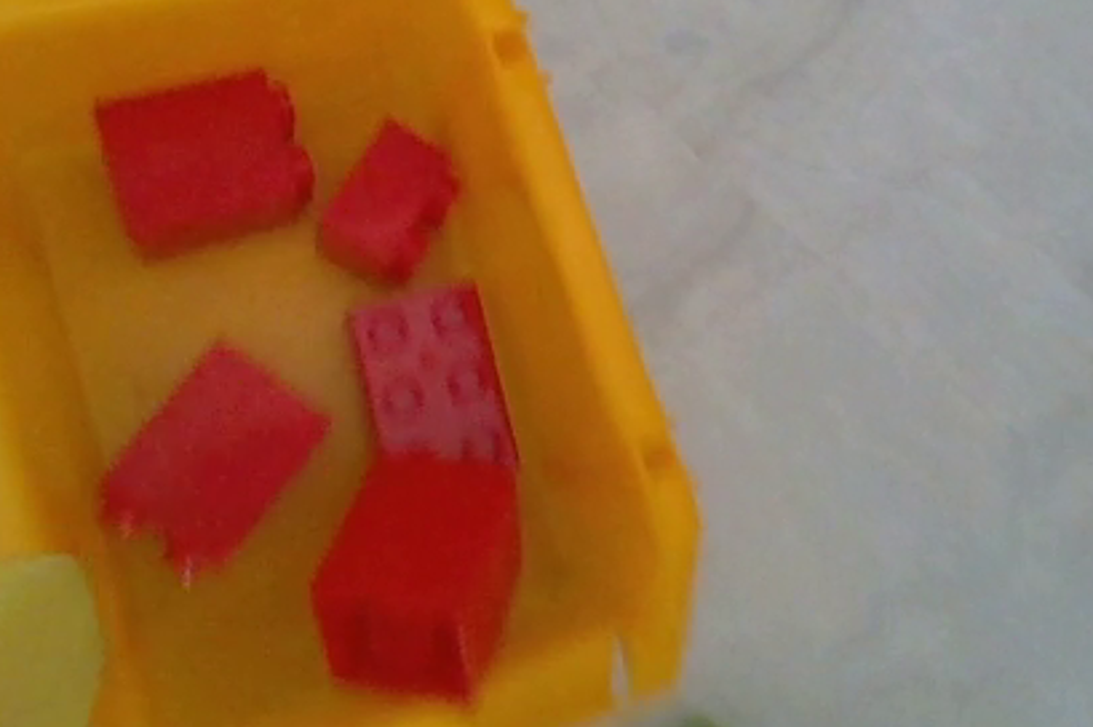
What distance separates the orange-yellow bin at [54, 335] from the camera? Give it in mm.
233 mm
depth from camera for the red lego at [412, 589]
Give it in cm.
20.4 cm
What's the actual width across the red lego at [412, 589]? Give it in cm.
4.0 cm
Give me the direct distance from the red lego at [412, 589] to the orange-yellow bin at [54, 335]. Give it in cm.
10.1 cm
